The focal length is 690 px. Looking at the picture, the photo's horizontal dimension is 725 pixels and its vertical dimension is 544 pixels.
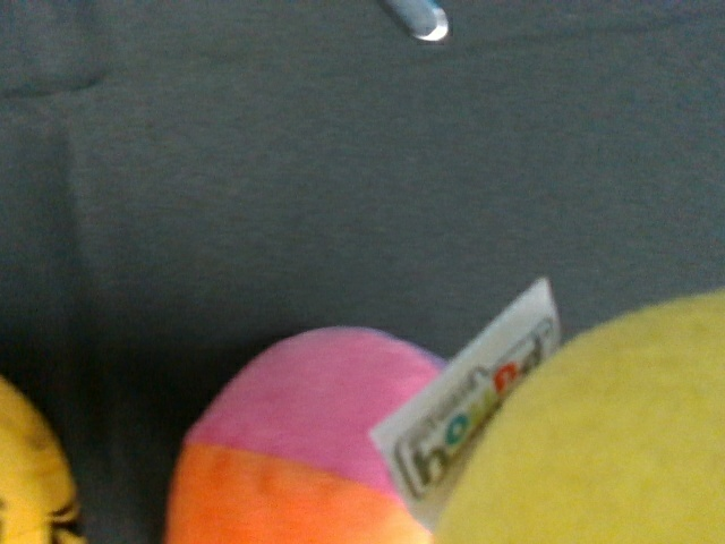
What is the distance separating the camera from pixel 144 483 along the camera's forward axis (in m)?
0.27

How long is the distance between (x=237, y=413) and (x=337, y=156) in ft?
0.38

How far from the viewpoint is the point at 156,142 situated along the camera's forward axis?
0.876ft

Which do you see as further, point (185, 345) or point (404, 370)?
point (185, 345)

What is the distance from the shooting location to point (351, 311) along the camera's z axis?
266mm

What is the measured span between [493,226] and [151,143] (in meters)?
0.14

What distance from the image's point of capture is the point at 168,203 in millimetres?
267

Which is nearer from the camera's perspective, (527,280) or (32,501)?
(32,501)

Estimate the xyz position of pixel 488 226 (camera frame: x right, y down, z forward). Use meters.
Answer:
(0.048, -0.018, 0.266)

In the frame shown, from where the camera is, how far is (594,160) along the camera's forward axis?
0.27 meters

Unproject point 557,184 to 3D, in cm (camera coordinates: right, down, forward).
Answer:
(7.4, -3.4, 26.5)

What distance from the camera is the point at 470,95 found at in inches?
10.46

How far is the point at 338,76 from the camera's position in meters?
0.27

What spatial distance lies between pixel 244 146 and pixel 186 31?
49 mm

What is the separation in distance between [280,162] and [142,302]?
0.08 meters

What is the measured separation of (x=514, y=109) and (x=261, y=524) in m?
0.18

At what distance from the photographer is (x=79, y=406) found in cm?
26.7

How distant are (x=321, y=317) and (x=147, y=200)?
0.265 feet

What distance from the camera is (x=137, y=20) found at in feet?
0.88

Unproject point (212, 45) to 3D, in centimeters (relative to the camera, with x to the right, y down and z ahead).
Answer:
(-5.8, -8.7, 26.7)
